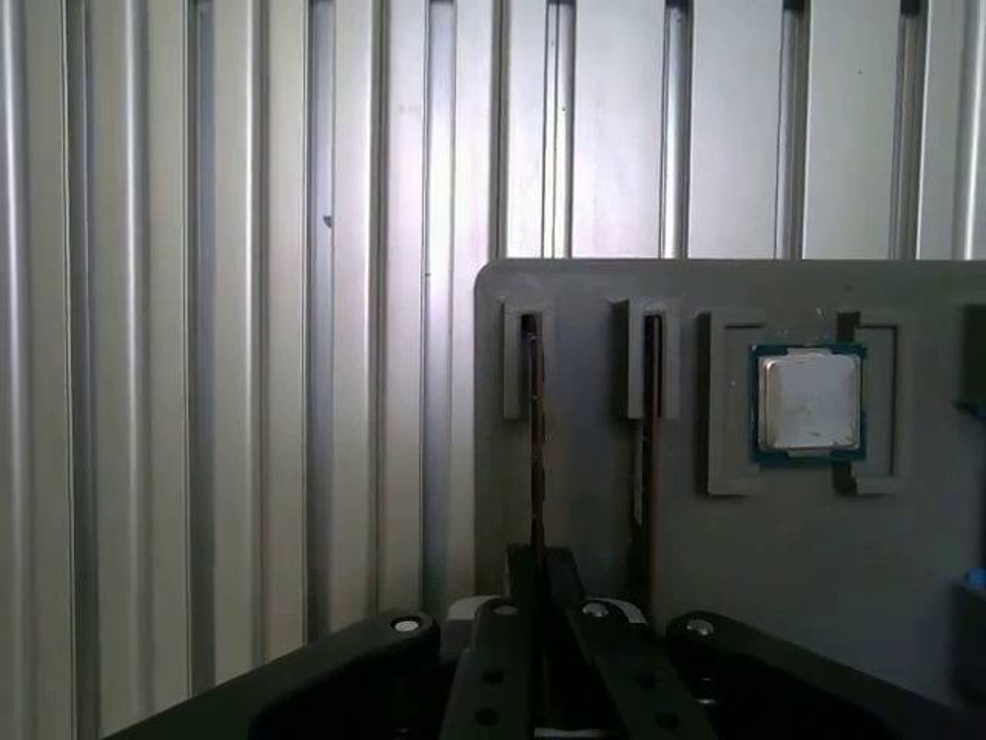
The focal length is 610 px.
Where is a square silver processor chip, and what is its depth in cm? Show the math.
Position in the image: (809, 389)
Endpoints: (810, 349), (810, 454)
Span in pixels = 454 - 349 = 105 px
Physical span ≈ 3.3 cm
Distance = focal length · physical span / span in pixels = 610 · 3.3 / 105 = 19.2 cm
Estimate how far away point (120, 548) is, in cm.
20.5
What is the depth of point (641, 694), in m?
0.081
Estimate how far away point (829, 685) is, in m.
0.084
